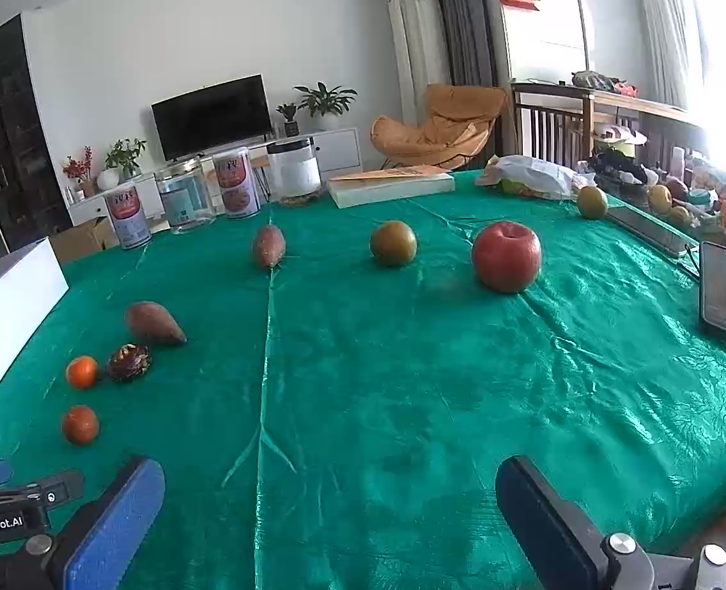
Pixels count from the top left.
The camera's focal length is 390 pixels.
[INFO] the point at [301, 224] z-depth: 59.3 centimetres.
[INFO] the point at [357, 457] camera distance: 21.7 centimetres.
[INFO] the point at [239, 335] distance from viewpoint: 34.4 centimetres.
